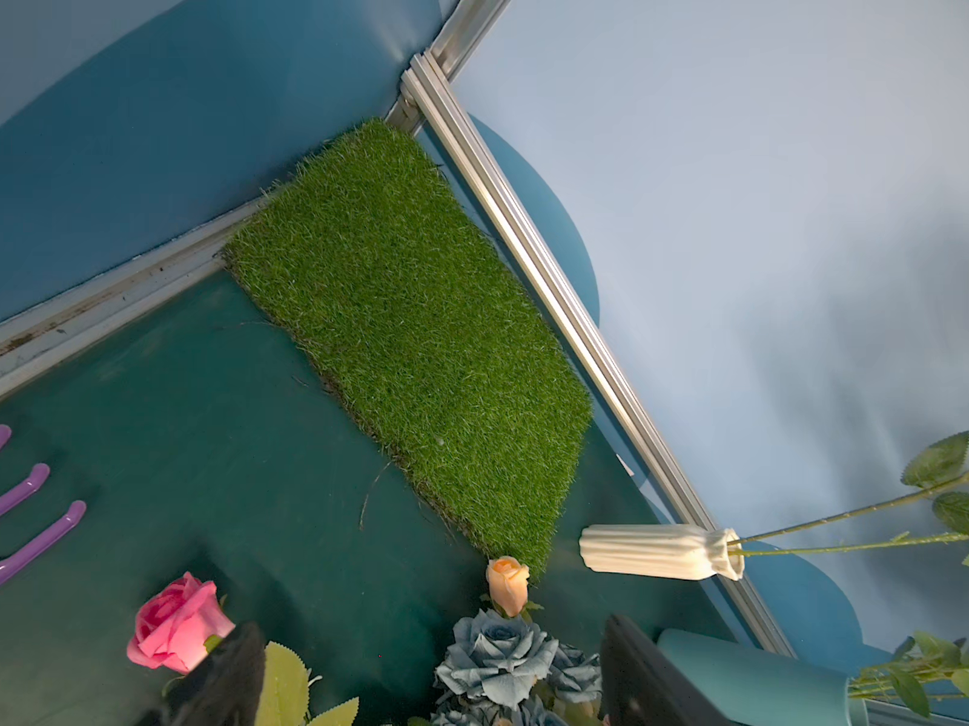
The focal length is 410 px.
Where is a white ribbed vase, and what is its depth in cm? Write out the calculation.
Position in the image: (659, 550)
Opposite edges: (581, 552), (727, 552)
Apparent size = 727 - 581 = 146 px
True size ~ 16.5 cm
Distance from the camera = focal length * true size / apparent size = 410 * 16.5 / 146 = 46.3 cm
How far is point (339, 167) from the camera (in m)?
0.438
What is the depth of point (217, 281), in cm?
35.2
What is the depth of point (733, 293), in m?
0.455
